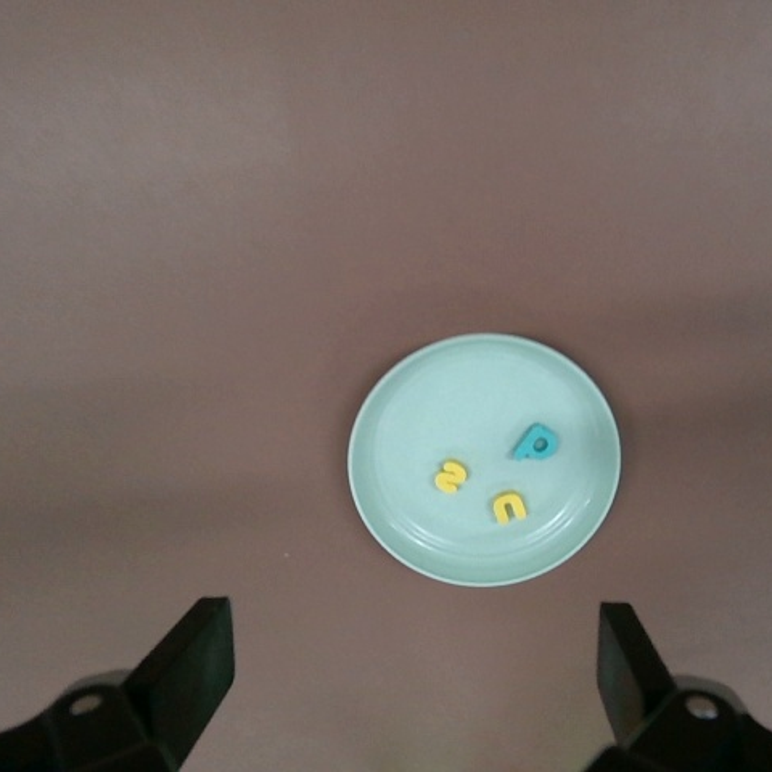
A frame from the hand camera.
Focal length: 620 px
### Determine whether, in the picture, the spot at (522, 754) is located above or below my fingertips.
below

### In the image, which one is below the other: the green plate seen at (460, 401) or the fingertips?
the fingertips

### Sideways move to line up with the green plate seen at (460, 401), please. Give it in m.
0.012 m right

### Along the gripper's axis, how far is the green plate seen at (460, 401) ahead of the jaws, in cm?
30.1 cm

